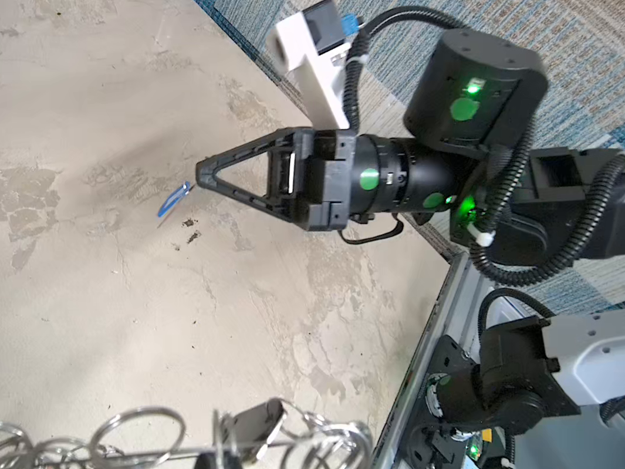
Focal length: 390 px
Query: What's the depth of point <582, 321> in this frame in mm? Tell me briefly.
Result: Depth: 434 mm.
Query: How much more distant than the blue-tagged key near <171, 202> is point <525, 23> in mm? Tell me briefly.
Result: Something like 187 mm.
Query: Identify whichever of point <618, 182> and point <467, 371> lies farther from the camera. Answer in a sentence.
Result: Point <467, 371> is more distant.
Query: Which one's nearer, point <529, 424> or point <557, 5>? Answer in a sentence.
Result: Point <529, 424> is nearer.
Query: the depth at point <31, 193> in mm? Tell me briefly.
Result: Maybe 345 mm.
